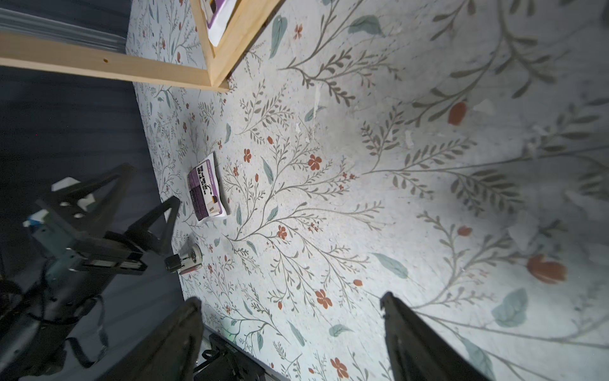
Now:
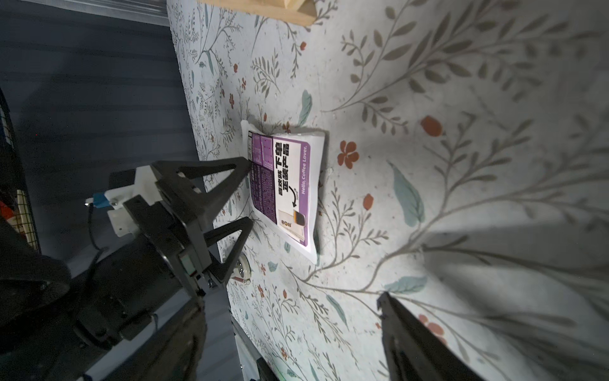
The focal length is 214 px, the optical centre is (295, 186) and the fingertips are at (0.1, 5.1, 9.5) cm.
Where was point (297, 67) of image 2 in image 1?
[223, 110]
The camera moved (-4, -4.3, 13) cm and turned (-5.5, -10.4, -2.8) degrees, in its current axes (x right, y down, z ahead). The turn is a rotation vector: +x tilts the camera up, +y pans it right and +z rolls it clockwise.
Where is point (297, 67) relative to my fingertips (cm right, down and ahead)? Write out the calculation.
Same point in image 1: (223, 110)
Lens distortion: small
Corrected for the turn = (223, 110) rotated by (5.5, 10.4, 2.8) degrees = (266, 87)
Parallax in x = 266 - 297 = -31 px
Pixels from centre = 266 - 295 = -29 px
Depth = (focal length * move right - pixels from centre * move ahead) / parallax = (214 * (-4) - (-29) * 13) / (-31) = (-856 - (-377)) / (-31) = -479 / (-31) = 15.5 cm
Right of the camera ≈ 0.2 cm
Down from the camera ≈ -8.1 cm
Offset = (right, down, depth) - fingertips = (0.2, -8.1, 15.5) - (0.1, 5.1, 9.5) = (0.1, -13.2, 6.0) cm
Between the fingers? no
